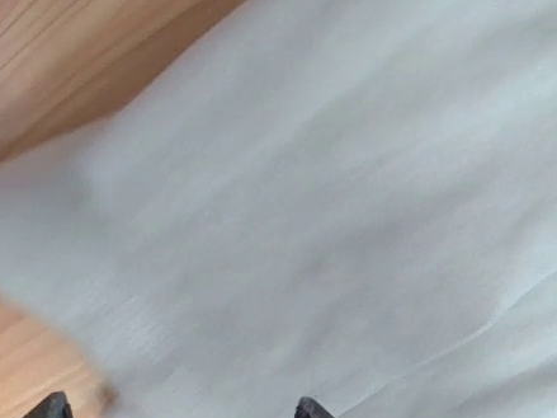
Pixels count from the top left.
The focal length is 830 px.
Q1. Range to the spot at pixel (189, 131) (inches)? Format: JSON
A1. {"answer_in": 8.9}

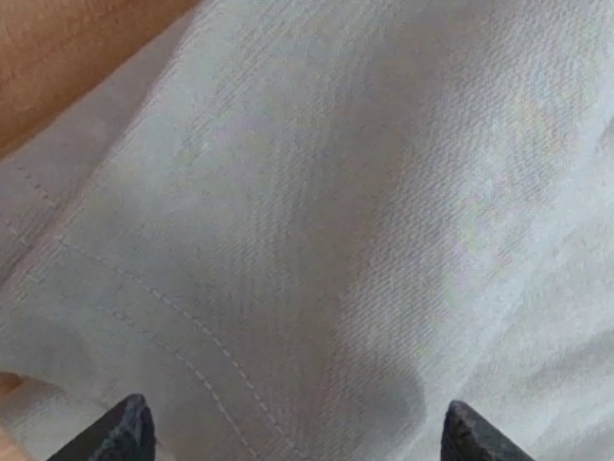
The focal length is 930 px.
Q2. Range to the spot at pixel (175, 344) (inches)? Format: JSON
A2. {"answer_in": 6.3}

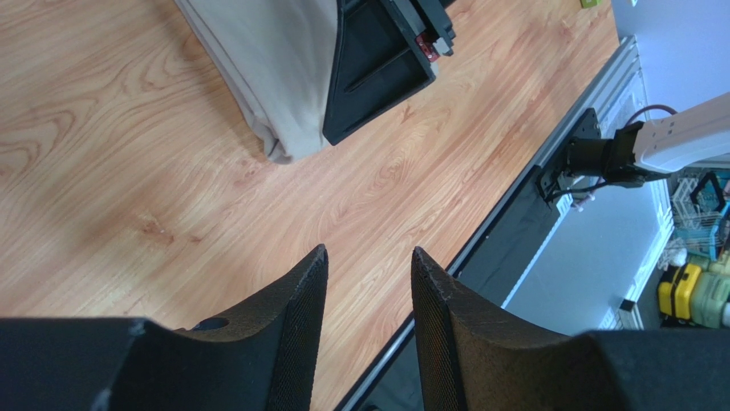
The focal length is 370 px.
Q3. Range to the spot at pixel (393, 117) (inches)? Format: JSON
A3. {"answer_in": 16.4}

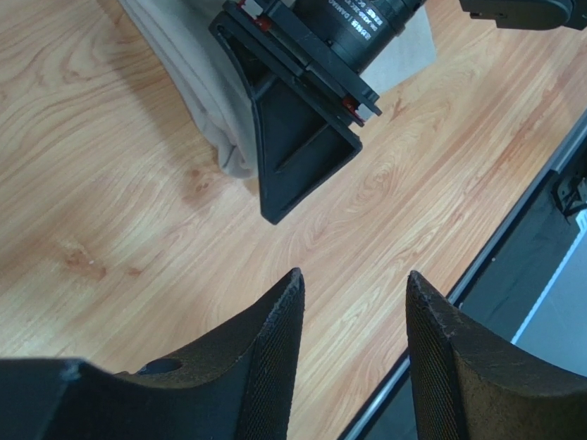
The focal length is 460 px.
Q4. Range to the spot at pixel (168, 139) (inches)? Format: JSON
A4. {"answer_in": 12.7}

